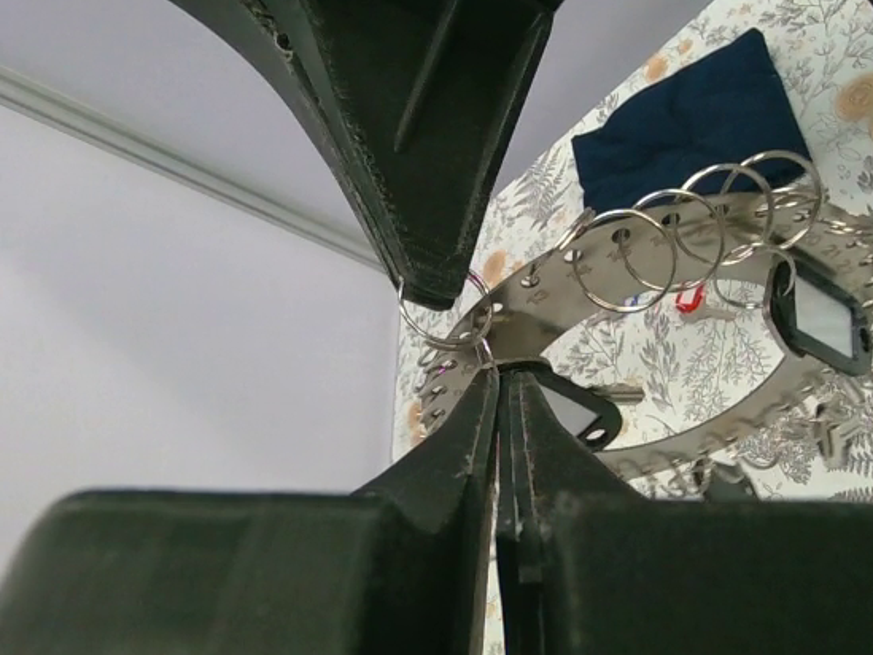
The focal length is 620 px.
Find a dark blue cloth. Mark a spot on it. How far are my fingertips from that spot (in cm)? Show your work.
Where the fingertips would meet: at (497, 386), depth: about 14.9 cm
Dark blue cloth: at (722, 110), depth: about 52.6 cm
Ahead = object depth - fingertip depth = 52.6 - 14.9 = 37.7 cm
Right of the fingertips: about 18.3 cm
Down from the fingertips: about -18.8 cm
Straight-line distance = sqrt(ahead^2 + right^2 + down^2) = sqrt(37.7^2 + 18.3^2 + (-18.8)^2) = 45.9 cm
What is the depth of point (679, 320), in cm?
52.7
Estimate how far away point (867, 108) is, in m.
0.459
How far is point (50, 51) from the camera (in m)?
0.705
